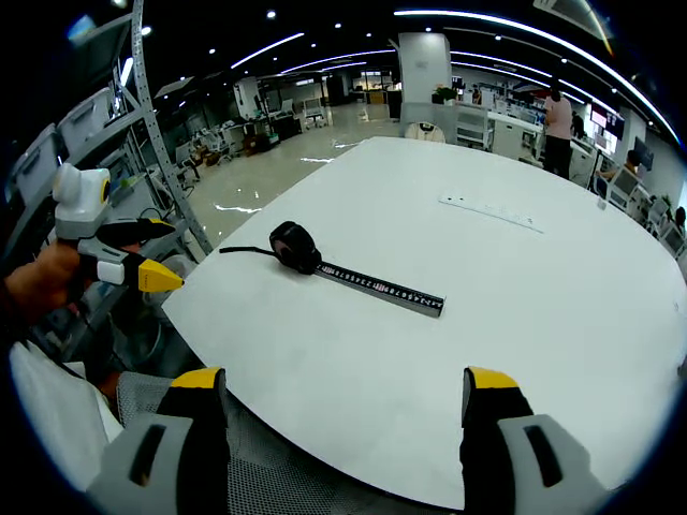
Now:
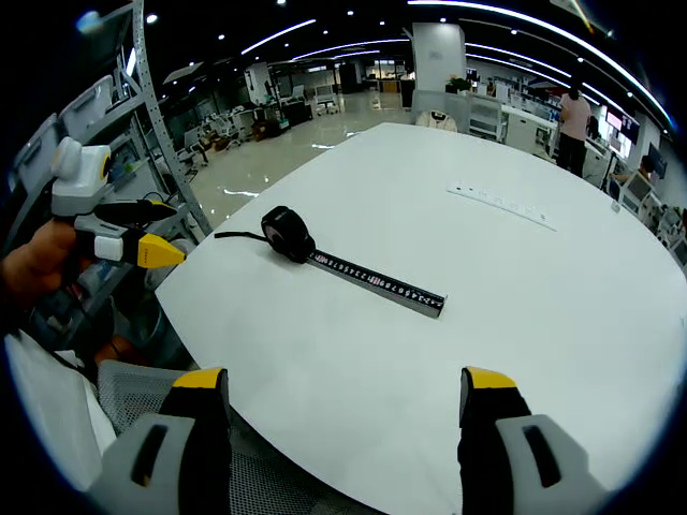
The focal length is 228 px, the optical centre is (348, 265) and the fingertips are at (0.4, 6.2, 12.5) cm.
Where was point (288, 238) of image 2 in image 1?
[296, 251]
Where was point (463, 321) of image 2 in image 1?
[461, 322]
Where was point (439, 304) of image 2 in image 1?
[439, 304]
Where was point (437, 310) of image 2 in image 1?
[437, 310]
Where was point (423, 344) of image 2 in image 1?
[425, 346]
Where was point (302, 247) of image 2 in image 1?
[309, 259]
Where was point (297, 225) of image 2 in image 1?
[305, 239]
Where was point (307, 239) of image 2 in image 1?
[314, 252]
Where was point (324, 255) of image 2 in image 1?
[331, 266]
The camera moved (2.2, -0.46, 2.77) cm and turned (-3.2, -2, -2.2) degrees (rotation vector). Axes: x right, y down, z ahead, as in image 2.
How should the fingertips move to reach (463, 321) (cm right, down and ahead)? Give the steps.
Match in image 1: (461, 322)
Lens distortion: too large to triangulate
Depth ~ 27.0 cm
Right of the camera ~ 15.4 cm
Down from the camera ~ 7.5 cm
From the fingertips = (right, down, depth) - fingertips = (15.4, 7.5, 27.0) - (0.4, 6.2, 12.5) = (15.0, 1.3, 14.5) cm
Between the fingers? no
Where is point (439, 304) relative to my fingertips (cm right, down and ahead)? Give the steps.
Match in image 1: (439, 304)
Lens distortion: small
Corrected for the turn = (439, 304) rotated by (3.2, 2, 2.2) degrees = (446, 295)
Disparity in y = 295 - 304 = -9 px, too small to triangulate
Depth ~ 27.4 cm
Right of the camera ~ 11.8 cm
Down from the camera ~ 5.0 cm
From the fingertips = (right, down, depth) - fingertips = (11.8, 5.0, 27.4) - (0.4, 6.2, 12.5) = (11.4, -1.2, 14.9) cm
Between the fingers? no
